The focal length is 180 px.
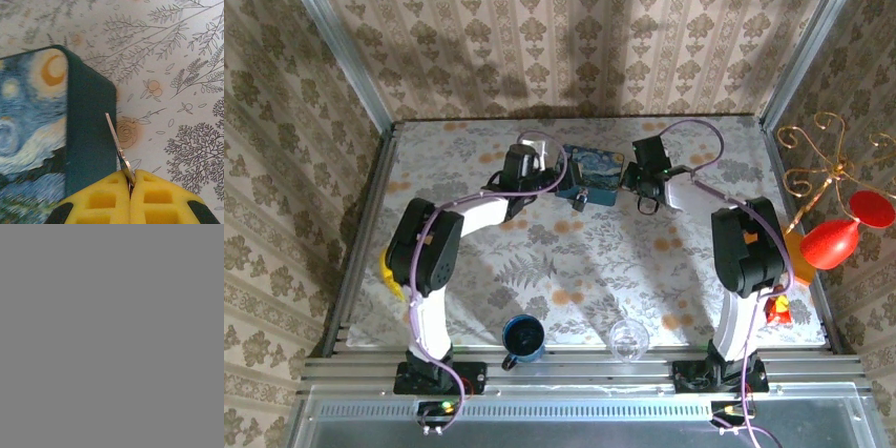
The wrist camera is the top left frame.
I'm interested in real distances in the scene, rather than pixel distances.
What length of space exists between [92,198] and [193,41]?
15.0 cm

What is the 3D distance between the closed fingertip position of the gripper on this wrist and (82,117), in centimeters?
5.0

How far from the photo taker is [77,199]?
6.6 centimetres

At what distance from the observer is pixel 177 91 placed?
0.511ft

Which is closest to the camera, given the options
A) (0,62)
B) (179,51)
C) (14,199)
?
(14,199)

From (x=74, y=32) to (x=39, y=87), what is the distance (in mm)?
121

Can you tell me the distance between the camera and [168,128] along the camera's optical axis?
15.5cm

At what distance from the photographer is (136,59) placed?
176mm

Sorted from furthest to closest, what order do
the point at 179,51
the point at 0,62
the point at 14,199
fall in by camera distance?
1. the point at 179,51
2. the point at 0,62
3. the point at 14,199

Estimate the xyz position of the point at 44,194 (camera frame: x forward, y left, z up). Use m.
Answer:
(0.108, 0.039, -0.048)

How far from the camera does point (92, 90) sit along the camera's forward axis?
0.443 feet

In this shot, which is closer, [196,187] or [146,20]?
[196,187]

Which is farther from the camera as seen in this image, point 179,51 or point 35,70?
point 179,51

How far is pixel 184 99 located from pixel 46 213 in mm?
130

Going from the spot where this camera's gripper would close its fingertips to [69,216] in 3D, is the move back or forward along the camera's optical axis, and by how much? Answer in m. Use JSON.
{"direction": "back", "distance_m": 0.036}

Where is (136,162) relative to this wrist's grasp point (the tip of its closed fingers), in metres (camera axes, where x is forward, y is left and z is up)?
(0.071, -0.013, -0.010)

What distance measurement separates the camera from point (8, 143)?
12.5 cm

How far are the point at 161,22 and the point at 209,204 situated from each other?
0.537 feet

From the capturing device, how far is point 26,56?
128mm

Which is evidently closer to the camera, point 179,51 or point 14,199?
point 14,199

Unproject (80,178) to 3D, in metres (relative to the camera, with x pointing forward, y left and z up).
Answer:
(0.111, 0.018, -0.040)

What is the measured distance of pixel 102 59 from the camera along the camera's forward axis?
0.631 ft

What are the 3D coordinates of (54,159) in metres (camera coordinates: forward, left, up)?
(0.108, 0.033, -0.028)

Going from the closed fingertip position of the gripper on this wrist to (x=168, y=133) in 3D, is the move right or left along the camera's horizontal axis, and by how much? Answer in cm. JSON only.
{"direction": "right", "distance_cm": 4.0}

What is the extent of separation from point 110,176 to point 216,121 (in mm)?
103

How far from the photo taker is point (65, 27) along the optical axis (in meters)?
0.219

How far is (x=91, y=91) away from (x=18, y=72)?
5.1cm
